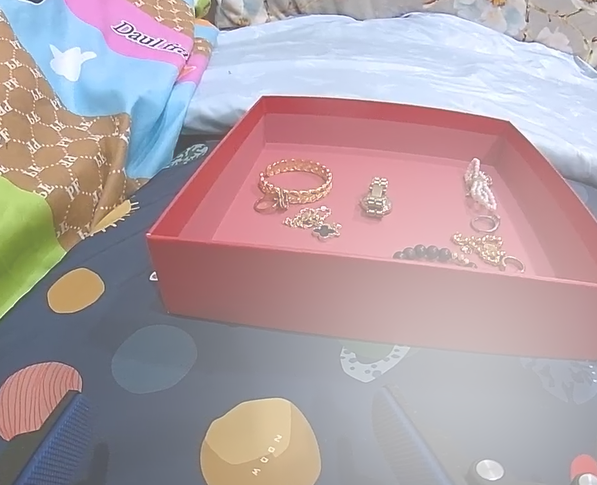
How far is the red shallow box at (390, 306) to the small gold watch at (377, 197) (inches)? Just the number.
4.9

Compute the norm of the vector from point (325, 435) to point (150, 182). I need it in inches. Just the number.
10.4

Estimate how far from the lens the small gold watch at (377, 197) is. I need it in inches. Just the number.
10.7

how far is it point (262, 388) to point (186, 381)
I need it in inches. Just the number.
1.3

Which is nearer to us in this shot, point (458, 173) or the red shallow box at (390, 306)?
red shallow box at (390, 306)

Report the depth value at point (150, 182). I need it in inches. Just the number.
12.8

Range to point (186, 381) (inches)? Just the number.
6.3

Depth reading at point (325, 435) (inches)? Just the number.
5.6

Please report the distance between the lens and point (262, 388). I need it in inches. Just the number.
6.2

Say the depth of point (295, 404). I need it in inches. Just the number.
6.0

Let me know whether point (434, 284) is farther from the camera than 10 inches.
No.

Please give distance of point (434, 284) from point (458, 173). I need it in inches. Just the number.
8.5

